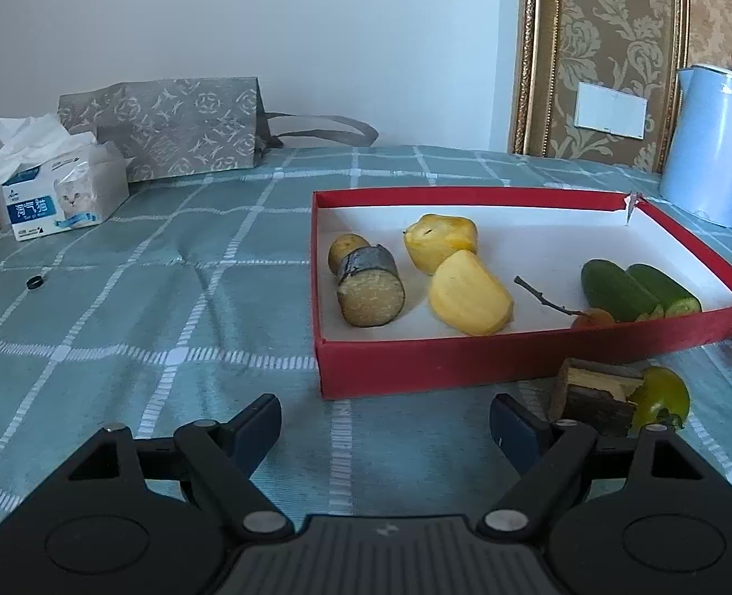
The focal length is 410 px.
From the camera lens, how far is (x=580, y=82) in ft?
2.035

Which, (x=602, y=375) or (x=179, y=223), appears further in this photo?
(x=179, y=223)

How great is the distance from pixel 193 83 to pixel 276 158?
159mm

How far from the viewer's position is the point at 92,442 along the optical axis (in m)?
0.080

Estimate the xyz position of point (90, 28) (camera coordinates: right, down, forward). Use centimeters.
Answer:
(-58.4, -56.0, 57.6)

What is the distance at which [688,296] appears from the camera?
0.198 m

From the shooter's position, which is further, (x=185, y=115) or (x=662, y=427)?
(x=185, y=115)

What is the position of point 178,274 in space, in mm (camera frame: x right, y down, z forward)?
(-135, -17, 275)

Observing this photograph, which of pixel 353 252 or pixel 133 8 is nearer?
pixel 353 252

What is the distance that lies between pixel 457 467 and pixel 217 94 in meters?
0.476

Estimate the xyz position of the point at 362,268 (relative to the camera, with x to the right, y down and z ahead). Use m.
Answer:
(-0.002, -0.015, 0.215)

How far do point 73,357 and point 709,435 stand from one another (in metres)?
0.356

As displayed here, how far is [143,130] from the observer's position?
436 millimetres

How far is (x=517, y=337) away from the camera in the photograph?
16.9 cm

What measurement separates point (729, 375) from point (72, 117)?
71.8 centimetres

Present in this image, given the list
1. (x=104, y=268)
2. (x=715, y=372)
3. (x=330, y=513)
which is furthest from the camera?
(x=104, y=268)

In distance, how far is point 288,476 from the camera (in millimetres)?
148

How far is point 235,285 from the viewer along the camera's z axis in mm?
265

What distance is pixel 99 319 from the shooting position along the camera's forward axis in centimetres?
23.0

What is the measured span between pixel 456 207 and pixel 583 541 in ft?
1.018

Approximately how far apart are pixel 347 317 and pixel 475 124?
67.3 centimetres

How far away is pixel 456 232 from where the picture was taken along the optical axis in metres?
0.239

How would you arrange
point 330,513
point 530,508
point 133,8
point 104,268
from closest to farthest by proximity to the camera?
1. point 530,508
2. point 330,513
3. point 104,268
4. point 133,8
